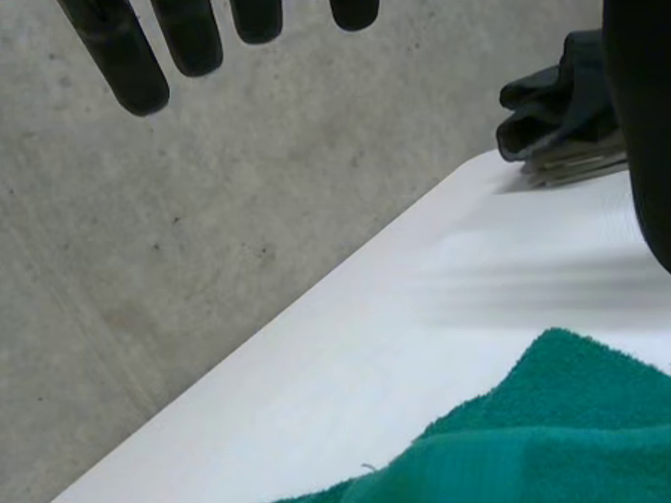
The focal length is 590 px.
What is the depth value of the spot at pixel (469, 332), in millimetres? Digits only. 454
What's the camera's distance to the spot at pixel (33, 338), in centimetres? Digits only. 58.8
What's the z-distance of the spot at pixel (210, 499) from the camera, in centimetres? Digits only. 43.3
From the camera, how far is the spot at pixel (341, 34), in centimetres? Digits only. 84.7
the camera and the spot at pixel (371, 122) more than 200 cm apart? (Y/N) N
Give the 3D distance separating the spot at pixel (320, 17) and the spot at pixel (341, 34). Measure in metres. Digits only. 0.041
